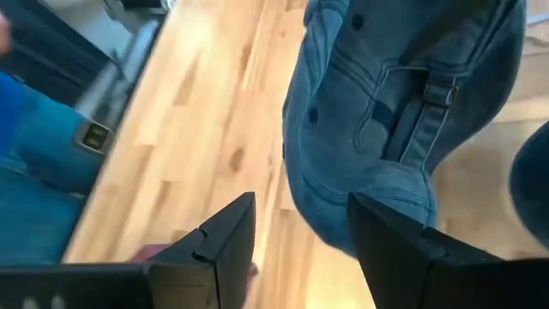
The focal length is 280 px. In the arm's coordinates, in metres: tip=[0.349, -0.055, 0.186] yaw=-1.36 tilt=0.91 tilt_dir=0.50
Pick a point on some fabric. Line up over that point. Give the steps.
Fabric: pixel (405, 74)
Spot straight below the gripper: (316, 214)
Gap right in the picture ≈ 0.057 m
Gap up in the picture ≈ 0.095 m
Picture right, in the arm's axes = (cos(yaw), sin(yaw)) = (cos(-1.36), sin(-1.36)) = (0.209, -0.978)
Picture up, in the arm's axes = (-sin(yaw), cos(yaw)) = (0.978, 0.209)
Move = gap right · picture right + gap up · picture up = 0.057 · (0.209, -0.978) + 0.095 · (0.978, 0.209) = (0.105, -0.036) m
Goal = tip + move = (0.349, -0.055) + (0.105, -0.036) = (0.454, -0.091) m
Distance to move = √(0.105² + (-0.036)²) = 0.111 m
Lined up to begin with (within 0.02 m)? 0.111 ≥ 0.02, so no
